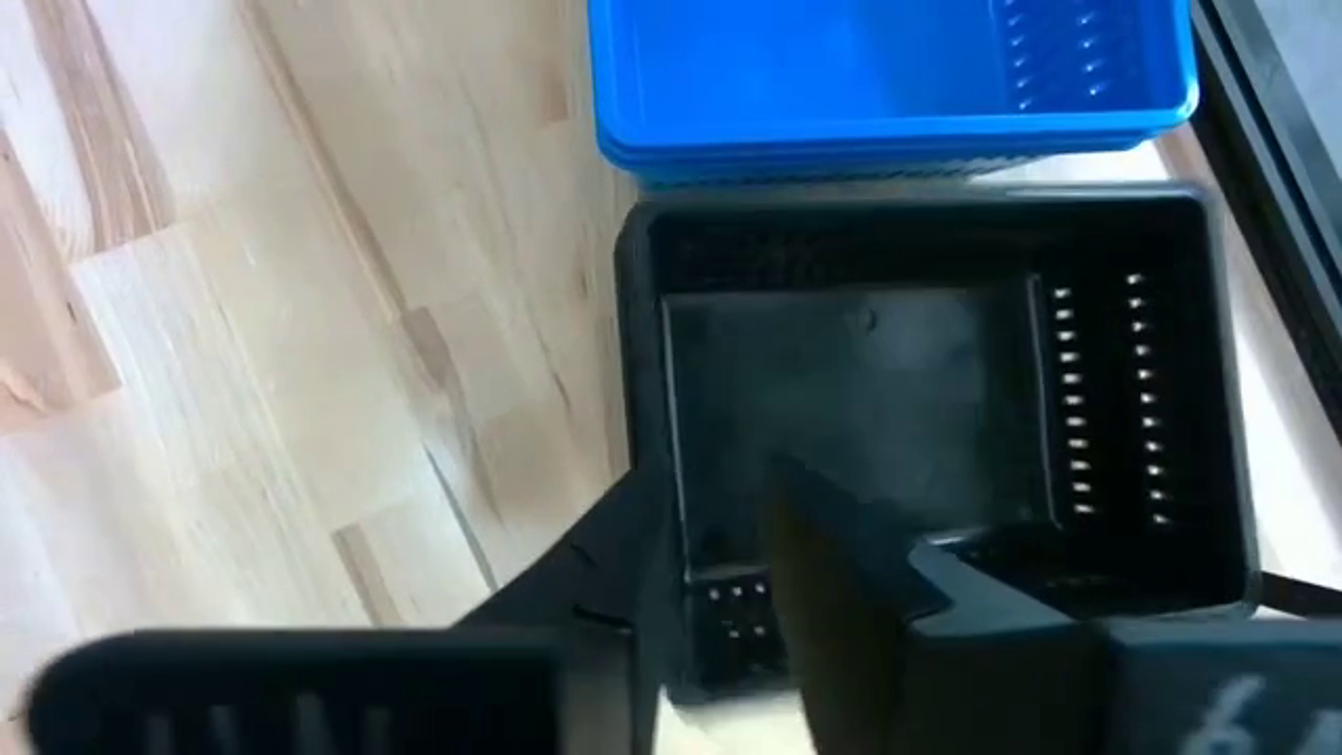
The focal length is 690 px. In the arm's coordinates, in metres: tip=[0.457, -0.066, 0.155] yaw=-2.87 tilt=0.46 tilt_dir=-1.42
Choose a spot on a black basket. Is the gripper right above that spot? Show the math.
Black basket: pixel (961, 344)
Going straight down, the gripper lands at: (668, 463)
Gap right in the image: about 0.103 m
Gap up in the image: about 0.043 m
Image right, in the arm's axes = (cos(yaw), sin(yaw)) = (cos(-2.87), sin(-2.87)) = (-0.963, -0.268)
Image up, in the arm's axes = (-sin(yaw), cos(yaw)) = (0.268, -0.963)
Move = gap right * image right + gap up * image up = 0.103 * (-0.963, -0.268) + 0.043 * (0.268, -0.963) = (-0.088, -0.069) m
Target = tip + move = (0.457, -0.066) + (-0.088, -0.069) = (0.369, -0.135) m
Length of the move = sqrt((-0.088)^2 + (-0.069)^2) = 0.112 m
Lined up (within 0.02 m)? 0.112 >= 0.02, so no
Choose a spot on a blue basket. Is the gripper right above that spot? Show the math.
Blue basket: pixel (751, 87)
Going straight down, the gripper lands at: (668, 463)
Gap right in the image: about 0.032 m
Gap up in the image: about 0.147 m
Image right, in the arm's axes = (cos(yaw), sin(yaw)) = (cos(-2.87), sin(-2.87)) = (-0.963, -0.268)
Image up, in the arm's axes = (-sin(yaw), cos(yaw)) = (0.268, -0.963)
Move = gap right * image right + gap up * image up = 0.032 * (-0.963, -0.268) + 0.147 * (0.268, -0.963) = (0.009, -0.150) m
Target = tip + move = (0.457, -0.066) + (0.009, -0.150) = (0.466, -0.216) m
Length of the move = sqrt(0.009^2 + (-0.150)^2) = 0.150 m
Lined up (within 0.02 m)? 0.150 >= 0.02, so no
